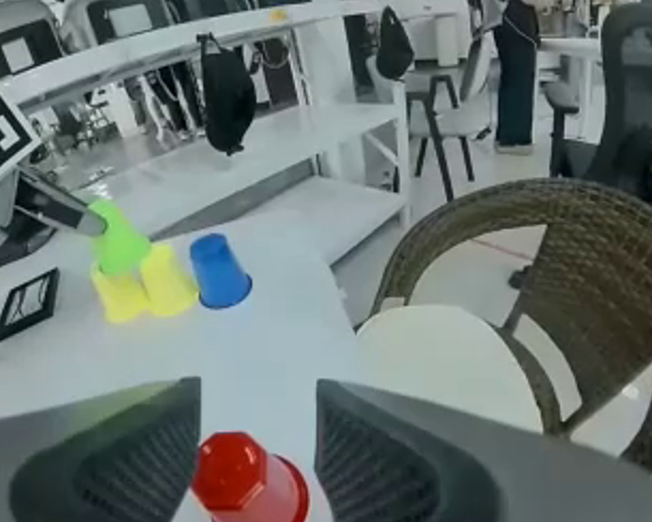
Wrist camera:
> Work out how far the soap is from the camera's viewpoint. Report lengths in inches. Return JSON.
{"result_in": null}
> How far does the camera sit from the green cup, in inches? Return JSON.
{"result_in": 12.9}
> Pixel [323, 441] is how far from the red cup at pixel [249, 490], in inches? Return JSON.
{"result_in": 3.2}
> how far behind pixel [65, 317], depth-wise, is pixel [142, 187], in inches? Return JSON.
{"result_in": 18.5}
> depth from camera for pixel [300, 326]
Report lengths in inches. Return JSON.
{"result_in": 13.6}
